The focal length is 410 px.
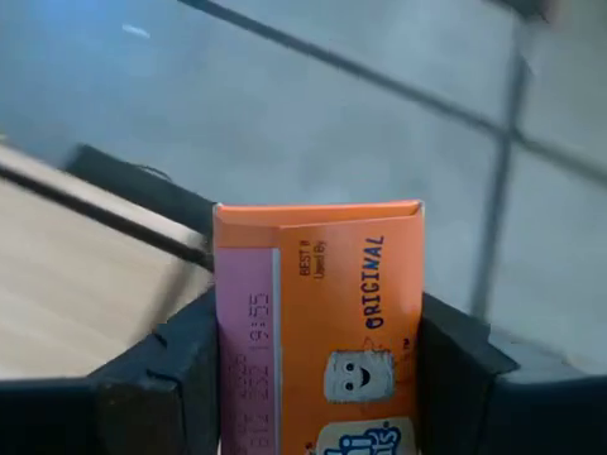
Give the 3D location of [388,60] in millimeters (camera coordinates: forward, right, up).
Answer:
(1847, 374, 742)

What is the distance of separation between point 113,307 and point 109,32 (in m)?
1.575

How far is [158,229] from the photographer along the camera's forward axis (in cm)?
41.9

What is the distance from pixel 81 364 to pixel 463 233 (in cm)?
144.6

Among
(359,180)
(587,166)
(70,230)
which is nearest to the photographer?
(70,230)

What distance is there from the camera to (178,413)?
59mm

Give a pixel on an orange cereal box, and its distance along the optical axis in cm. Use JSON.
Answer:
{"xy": [321, 331], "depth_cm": 7.8}

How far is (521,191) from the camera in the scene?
1.702m

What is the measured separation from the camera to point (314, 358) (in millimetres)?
78

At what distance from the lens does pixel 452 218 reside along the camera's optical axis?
1.573m

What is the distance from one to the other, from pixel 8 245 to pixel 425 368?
410 mm

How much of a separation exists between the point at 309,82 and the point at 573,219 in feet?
3.906

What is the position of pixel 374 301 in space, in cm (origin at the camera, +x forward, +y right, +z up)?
(8.0, 1.4, -1.4)

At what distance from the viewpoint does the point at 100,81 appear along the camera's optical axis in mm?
1455

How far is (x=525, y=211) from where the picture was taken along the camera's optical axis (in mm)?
1663

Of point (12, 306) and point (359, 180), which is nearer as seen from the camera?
point (12, 306)

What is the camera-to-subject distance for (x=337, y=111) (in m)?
1.661

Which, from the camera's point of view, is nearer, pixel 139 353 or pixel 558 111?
pixel 139 353
